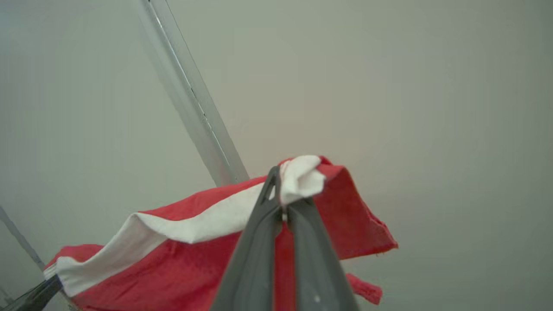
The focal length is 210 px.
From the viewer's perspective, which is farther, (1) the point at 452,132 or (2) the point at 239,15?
(2) the point at 239,15

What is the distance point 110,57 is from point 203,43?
209 mm

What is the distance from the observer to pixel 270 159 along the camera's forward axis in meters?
0.38

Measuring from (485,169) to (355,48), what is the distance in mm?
248

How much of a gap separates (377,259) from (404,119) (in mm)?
250

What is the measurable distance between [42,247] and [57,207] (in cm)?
31.0

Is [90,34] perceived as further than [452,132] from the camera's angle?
Yes

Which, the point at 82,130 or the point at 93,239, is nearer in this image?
the point at 82,130

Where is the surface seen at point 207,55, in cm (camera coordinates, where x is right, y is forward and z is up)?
(-11.6, 36.1, 17.2)

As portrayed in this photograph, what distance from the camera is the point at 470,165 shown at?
0.29 metres

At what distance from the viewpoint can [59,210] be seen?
0.64m

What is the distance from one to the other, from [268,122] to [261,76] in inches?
2.93

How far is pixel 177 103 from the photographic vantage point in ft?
1.32

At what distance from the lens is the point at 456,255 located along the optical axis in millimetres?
331

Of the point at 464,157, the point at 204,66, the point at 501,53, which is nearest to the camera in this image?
the point at 501,53

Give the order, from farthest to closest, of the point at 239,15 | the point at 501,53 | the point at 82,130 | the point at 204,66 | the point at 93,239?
the point at 93,239, the point at 82,130, the point at 204,66, the point at 239,15, the point at 501,53

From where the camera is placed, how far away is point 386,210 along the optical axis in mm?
343

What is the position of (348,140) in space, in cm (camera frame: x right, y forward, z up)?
(11.2, 32.9, 2.4)

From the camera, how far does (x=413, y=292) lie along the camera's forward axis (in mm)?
374

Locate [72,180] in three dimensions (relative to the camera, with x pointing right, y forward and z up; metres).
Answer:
(-0.563, 0.570, -0.070)

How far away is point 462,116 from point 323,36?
218 mm

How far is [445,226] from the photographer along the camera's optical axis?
32.3cm

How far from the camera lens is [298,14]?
0.30 metres
